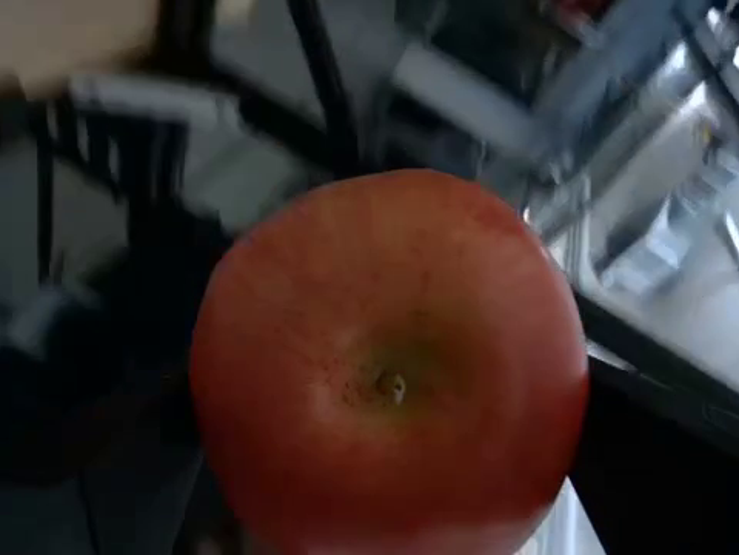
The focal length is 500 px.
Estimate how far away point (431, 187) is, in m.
0.085
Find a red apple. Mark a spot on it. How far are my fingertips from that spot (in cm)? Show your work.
Where the fingertips would meet: pixel (382, 369), depth ~ 11.0 cm
Red apple: pixel (388, 363), depth ~ 8.1 cm
Ahead = object depth - fingertip depth = 8.1 - 11.0 = -2.9 cm
Right of the fingertips ~ -0.2 cm
Down from the fingertips ~ -0.6 cm
Total distance = sqrt(ahead**2 + right**2 + down**2) = sqrt((-2.9)**2 + (-0.2)**2 + (-0.6)**2) = 3.0 cm
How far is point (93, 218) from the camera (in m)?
0.564
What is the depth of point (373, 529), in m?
0.077
